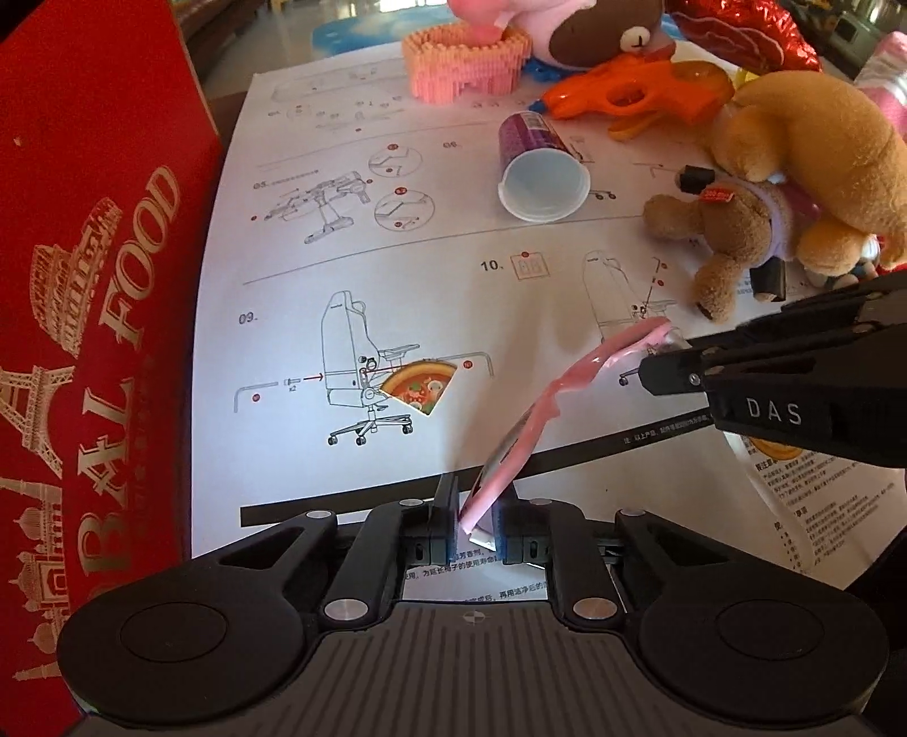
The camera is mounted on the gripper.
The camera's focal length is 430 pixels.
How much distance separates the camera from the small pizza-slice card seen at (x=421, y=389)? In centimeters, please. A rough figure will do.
Around 19 centimeters.
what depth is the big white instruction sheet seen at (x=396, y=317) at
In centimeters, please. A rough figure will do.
Around 21 centimeters.
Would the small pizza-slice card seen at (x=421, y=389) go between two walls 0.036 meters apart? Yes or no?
Yes.
